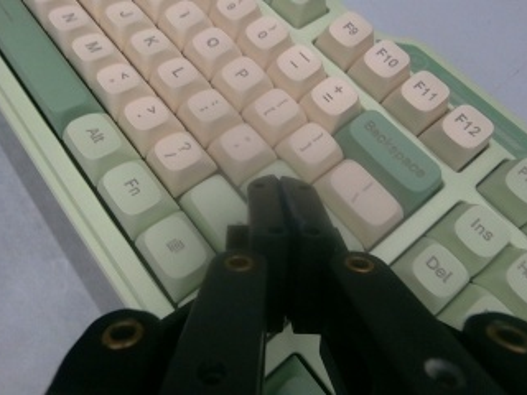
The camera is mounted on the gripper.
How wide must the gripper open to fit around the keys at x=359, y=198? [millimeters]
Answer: Around 17 mm across.
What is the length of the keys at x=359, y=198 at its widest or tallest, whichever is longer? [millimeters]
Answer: I make the keys at x=359, y=198 about 26 mm.
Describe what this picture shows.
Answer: A black gripper is held over a green and cream computer keyboard that rests on a pale surface.
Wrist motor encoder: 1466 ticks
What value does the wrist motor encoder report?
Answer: The wrist motor encoder reports 1466 ticks.
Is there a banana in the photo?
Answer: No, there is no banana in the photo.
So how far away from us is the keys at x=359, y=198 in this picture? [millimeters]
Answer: 113 mm.
